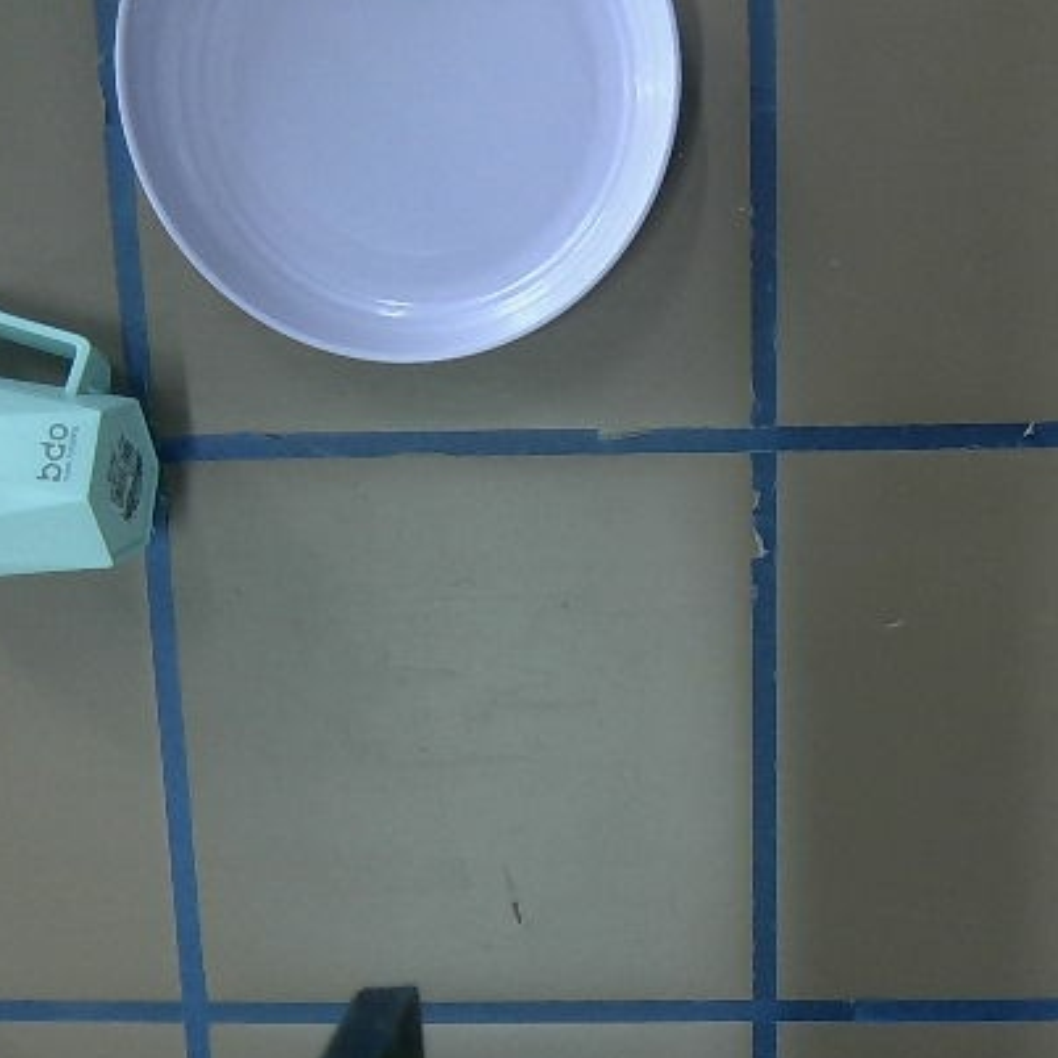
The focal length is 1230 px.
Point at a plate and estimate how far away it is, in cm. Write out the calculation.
Pixel: (403, 138)
Edge pixels: (130, 148), (669, 148)
Size in the image = 669 - 130 = 539 px
Actual size: about 19.2 cm
Distance = focal length * actual size / size in the image = 1230 * 19.2 / 539 = 43.8 cm
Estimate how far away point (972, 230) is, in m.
0.462
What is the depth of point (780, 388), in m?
0.476
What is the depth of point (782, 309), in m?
0.470
